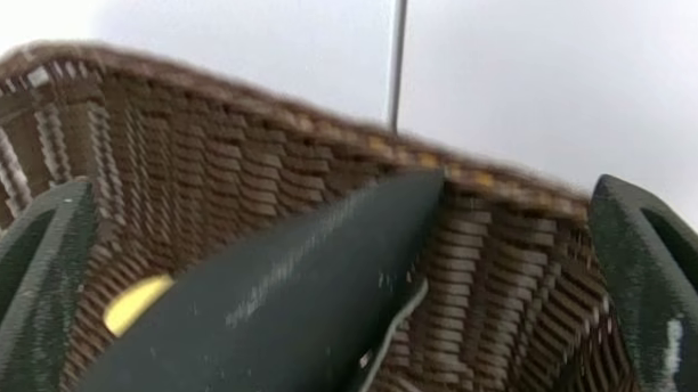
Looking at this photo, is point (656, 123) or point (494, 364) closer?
point (656, 123)

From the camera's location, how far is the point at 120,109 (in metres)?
0.326

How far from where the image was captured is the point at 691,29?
0.218 metres

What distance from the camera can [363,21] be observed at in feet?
0.873

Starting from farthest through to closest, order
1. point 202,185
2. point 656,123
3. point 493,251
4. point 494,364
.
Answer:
1. point 202,185
2. point 494,364
3. point 493,251
4. point 656,123

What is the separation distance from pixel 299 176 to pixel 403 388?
0.325 feet

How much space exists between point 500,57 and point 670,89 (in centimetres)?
5.1

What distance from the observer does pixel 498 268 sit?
0.274 meters

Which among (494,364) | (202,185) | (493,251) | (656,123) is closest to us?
(656,123)

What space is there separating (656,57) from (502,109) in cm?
5.1

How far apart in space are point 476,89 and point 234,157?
0.107 meters

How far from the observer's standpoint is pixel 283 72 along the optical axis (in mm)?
297

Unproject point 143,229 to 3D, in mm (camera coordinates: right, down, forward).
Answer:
(-104, 17, 364)

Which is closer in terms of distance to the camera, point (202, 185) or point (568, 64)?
point (568, 64)

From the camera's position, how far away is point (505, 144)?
0.267 m

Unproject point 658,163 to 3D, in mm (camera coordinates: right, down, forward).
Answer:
(97, -10, 244)

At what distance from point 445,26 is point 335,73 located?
50 millimetres

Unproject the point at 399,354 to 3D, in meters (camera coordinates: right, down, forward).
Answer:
(0.021, 0.068, 0.314)

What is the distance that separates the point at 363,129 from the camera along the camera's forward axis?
0.921 feet

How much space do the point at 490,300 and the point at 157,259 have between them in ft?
0.560

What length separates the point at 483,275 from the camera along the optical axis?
10.96 inches

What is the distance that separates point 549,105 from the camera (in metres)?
0.251
